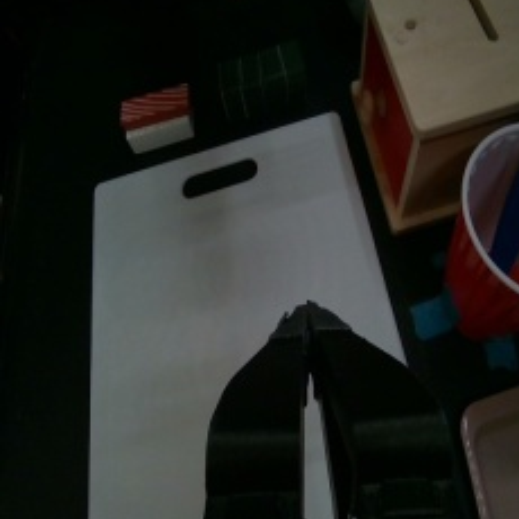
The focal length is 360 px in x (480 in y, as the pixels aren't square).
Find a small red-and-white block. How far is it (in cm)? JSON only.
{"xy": [161, 118], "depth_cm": 38.4}
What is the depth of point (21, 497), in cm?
29.7
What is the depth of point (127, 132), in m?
0.39
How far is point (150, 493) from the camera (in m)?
0.29
